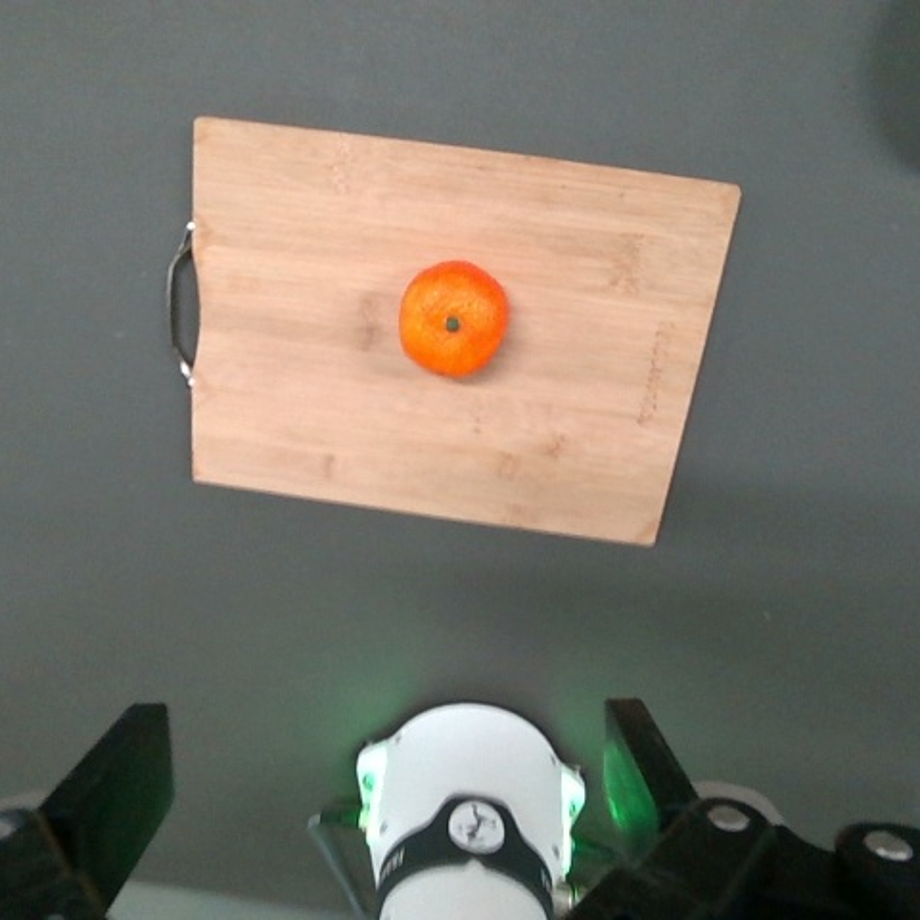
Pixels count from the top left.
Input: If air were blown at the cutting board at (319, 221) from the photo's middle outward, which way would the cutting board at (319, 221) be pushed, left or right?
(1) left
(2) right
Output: (1) left
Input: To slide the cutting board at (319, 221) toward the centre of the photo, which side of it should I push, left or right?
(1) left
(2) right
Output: (1) left
